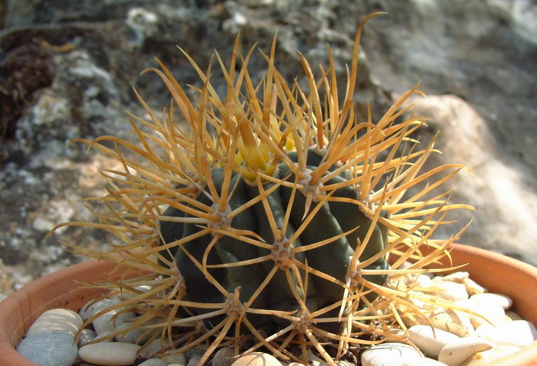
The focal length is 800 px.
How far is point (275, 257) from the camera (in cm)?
28.8
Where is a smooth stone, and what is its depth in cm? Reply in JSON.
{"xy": [56, 322], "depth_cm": 35.1}
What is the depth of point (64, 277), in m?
0.384
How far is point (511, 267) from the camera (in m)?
0.377
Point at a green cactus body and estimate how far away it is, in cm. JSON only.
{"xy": [261, 226], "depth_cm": 30.1}
